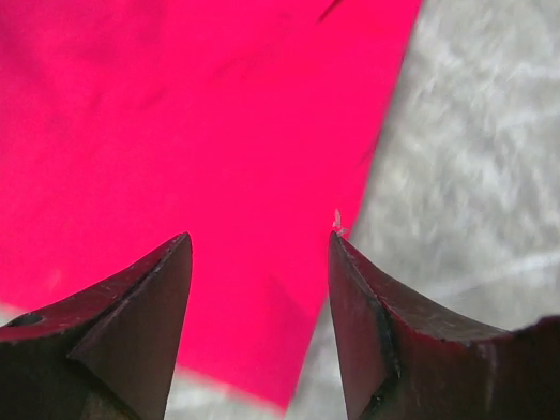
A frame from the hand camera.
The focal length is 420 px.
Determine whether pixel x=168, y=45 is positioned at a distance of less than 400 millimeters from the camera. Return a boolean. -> true
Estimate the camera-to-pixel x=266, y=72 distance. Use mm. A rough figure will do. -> It's 229 millimeters away.
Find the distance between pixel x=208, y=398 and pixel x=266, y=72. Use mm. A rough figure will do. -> My estimate is 198 millimeters.
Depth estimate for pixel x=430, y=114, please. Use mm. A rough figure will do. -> I'd estimate 231 millimeters.
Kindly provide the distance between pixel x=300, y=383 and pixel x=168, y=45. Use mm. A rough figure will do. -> Around 211 millimeters.
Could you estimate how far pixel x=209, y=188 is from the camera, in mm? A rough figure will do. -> 236 millimeters or so.
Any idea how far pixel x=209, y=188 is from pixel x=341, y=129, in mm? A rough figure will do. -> Estimated: 80 millimeters.
